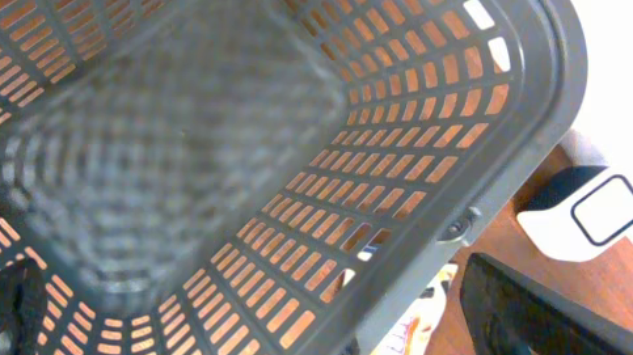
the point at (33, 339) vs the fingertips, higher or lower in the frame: lower
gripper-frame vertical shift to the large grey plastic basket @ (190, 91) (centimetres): down by 9.3
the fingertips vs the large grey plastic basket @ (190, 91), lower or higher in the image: lower
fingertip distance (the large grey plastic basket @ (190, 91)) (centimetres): 37.9
